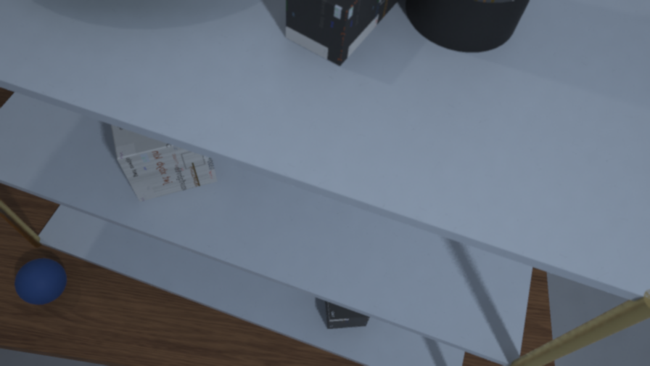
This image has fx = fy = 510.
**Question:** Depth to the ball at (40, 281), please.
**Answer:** I'd estimate 54.4 cm.

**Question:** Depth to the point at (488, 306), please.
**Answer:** I'd estimate 42.2 cm.

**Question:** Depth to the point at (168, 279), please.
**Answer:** I'd estimate 59.4 cm.

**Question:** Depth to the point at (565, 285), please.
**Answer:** I'd estimate 135.2 cm.

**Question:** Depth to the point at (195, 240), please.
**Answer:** I'd estimate 43.6 cm.

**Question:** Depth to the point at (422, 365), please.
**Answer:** I'd estimate 56.3 cm.

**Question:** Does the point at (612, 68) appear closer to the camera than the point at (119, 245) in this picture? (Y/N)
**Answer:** Y.

